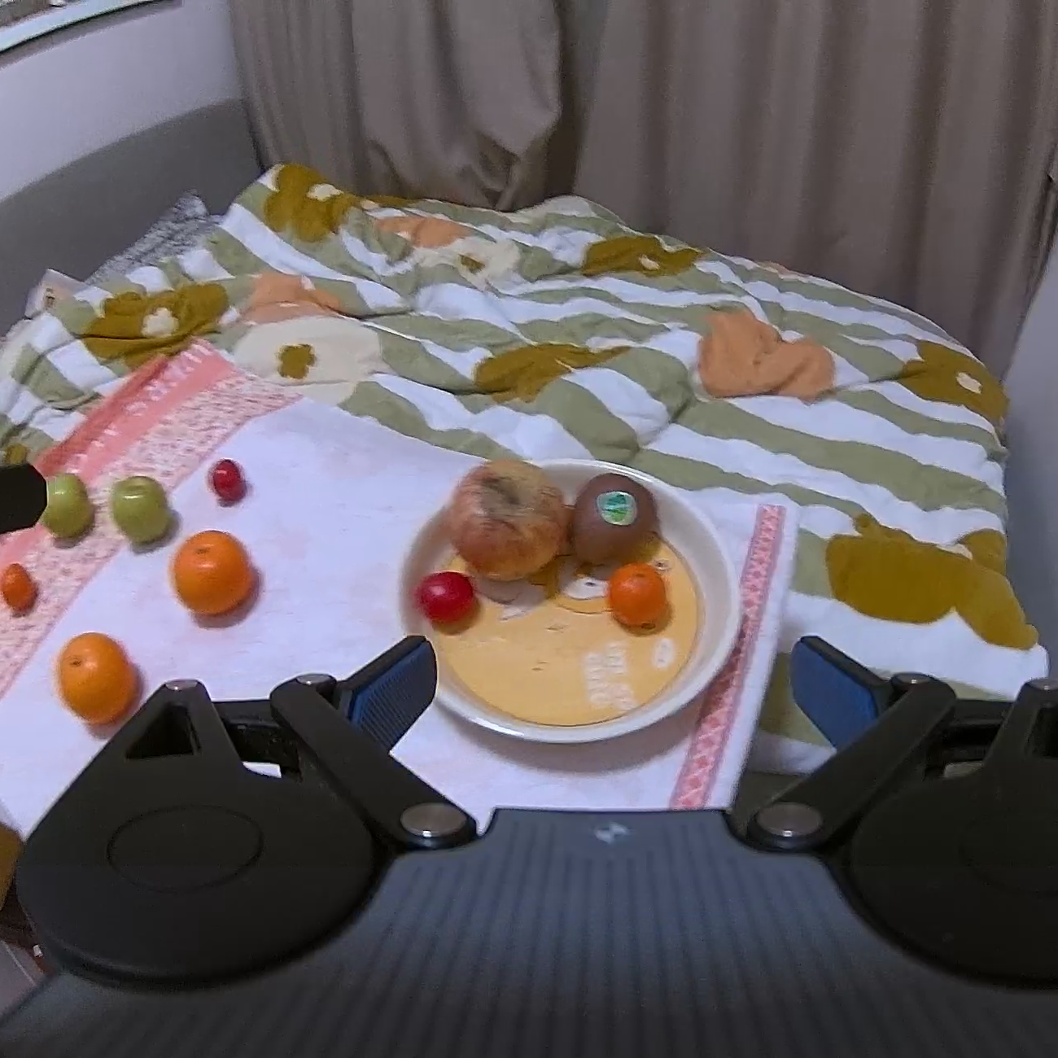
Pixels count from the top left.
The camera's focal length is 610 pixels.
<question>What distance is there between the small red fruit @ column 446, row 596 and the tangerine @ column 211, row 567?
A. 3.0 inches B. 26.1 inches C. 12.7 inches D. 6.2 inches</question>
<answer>D</answer>
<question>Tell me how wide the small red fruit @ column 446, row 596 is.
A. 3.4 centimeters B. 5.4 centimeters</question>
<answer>A</answer>
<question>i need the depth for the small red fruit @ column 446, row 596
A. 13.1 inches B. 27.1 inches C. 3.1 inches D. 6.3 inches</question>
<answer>A</answer>
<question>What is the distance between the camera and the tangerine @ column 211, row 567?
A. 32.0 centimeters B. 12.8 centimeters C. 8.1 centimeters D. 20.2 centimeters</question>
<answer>A</answer>
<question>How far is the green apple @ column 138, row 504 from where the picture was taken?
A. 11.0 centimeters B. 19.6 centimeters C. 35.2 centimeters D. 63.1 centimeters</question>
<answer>C</answer>
